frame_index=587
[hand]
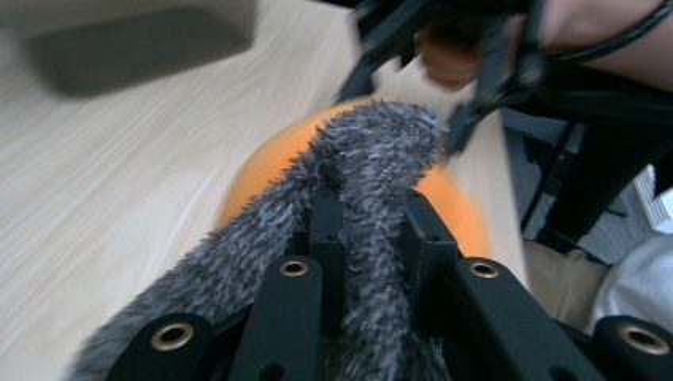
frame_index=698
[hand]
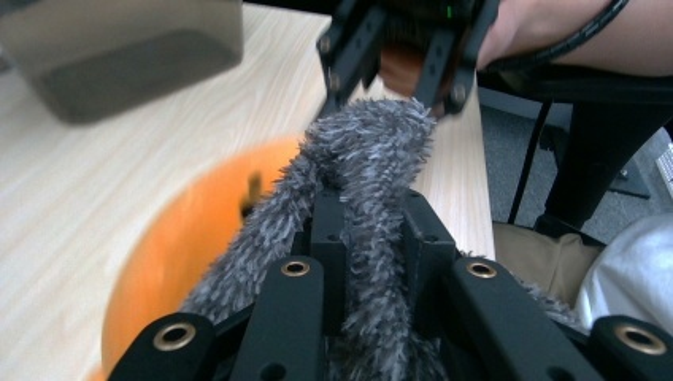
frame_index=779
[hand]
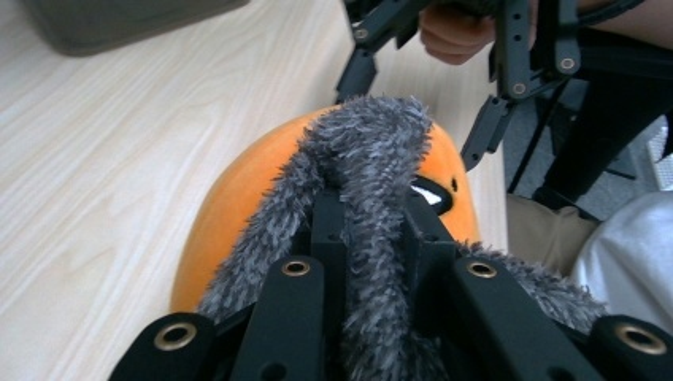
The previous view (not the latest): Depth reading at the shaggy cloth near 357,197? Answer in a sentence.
I'd estimate 9.3 cm.
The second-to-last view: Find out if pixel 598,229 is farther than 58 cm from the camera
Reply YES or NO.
YES
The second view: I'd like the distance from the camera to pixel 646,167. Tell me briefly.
About 126.7 cm from the camera.
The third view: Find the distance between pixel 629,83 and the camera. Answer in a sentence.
It's roughly 36.5 cm from the lens.
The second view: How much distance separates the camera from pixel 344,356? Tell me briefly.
Looks like 7.6 cm.
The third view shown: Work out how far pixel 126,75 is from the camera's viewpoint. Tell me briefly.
Close to 28.0 cm.
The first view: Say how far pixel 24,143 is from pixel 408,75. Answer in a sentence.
My estimate is 34.2 cm.
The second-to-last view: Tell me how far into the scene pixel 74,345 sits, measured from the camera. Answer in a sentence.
It's roughly 19.1 cm from the lens.
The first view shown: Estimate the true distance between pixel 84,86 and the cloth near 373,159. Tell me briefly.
~29.9 cm
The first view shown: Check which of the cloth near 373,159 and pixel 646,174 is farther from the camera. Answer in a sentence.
That's pixel 646,174.
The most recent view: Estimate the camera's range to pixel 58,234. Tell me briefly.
Approximately 19.9 cm.
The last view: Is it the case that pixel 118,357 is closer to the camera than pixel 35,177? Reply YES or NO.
YES
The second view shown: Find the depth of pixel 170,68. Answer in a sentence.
The depth is 33.3 cm.
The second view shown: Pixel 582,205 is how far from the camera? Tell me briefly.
Around 46.8 cm.
